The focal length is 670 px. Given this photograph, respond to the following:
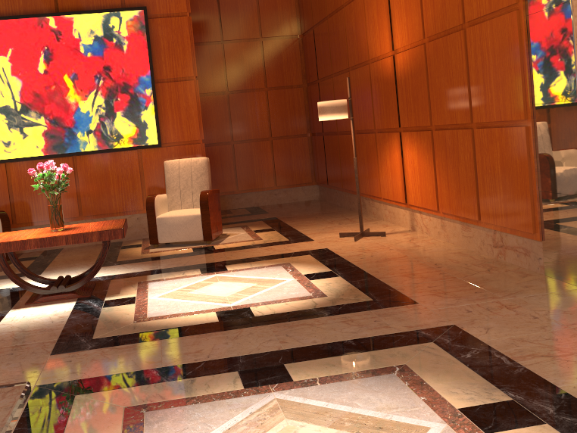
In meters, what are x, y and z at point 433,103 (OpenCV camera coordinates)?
(1.32, -1.03, 6.13)

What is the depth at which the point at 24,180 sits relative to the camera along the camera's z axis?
8023 millimetres

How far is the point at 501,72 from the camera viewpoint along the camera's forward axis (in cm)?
491

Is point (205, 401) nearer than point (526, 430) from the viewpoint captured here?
No

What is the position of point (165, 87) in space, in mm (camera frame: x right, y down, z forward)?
(-1536, -1611, 8235)

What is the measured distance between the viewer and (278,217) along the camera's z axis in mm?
9249

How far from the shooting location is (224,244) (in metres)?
7.42

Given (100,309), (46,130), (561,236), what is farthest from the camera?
(46,130)

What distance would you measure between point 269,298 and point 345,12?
4.76 meters

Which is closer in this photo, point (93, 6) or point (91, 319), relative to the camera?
point (91, 319)

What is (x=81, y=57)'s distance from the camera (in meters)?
7.94

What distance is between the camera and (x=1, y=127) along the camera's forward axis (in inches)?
309

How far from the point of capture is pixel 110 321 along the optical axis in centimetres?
460

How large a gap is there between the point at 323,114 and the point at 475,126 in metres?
1.74

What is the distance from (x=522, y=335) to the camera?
361cm

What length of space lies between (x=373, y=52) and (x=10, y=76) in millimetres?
4304

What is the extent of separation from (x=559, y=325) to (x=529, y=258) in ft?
4.41

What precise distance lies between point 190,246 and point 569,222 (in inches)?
166

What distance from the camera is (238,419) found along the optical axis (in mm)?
2855

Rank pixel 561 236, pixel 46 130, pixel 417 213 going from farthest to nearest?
pixel 46 130 > pixel 417 213 > pixel 561 236

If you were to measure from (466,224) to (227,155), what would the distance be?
5.47 metres

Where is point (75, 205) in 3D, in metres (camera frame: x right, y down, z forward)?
(-2.63, -0.13, 8.17)

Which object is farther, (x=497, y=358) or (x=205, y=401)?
(x=497, y=358)
